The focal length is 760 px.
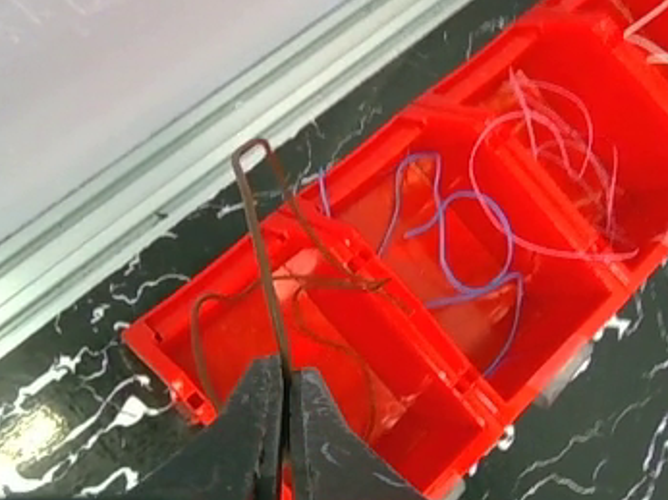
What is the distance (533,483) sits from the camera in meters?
0.49

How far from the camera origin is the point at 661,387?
53.9 cm

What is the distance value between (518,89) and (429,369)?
220 mm

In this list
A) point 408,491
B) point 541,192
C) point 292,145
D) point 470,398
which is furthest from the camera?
point 292,145

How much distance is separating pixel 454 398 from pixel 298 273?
120 mm

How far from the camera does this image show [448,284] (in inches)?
19.82

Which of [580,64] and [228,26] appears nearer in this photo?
[228,26]

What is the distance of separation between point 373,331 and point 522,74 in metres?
0.22

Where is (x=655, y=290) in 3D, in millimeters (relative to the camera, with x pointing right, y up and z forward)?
(235, -30, 560)

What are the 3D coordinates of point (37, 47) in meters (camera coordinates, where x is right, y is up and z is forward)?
(-0.130, 0.089, 0.327)

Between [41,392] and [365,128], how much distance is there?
0.899 ft

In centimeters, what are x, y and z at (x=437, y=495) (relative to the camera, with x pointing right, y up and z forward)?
(5.4, -12.8, 39.0)

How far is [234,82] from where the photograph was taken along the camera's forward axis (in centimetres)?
55.2

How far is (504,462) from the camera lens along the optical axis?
491mm

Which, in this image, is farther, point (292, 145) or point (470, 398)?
point (292, 145)

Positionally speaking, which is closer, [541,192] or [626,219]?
[541,192]

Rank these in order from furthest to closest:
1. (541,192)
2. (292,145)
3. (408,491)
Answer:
(292,145)
(541,192)
(408,491)

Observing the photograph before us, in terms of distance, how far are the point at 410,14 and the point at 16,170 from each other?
0.33m

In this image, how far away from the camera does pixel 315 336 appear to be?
471 mm

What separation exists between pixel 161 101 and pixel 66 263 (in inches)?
4.77

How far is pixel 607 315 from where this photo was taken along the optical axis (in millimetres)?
449

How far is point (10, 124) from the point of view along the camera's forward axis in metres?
0.36

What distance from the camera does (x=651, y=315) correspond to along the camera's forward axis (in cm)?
55.3
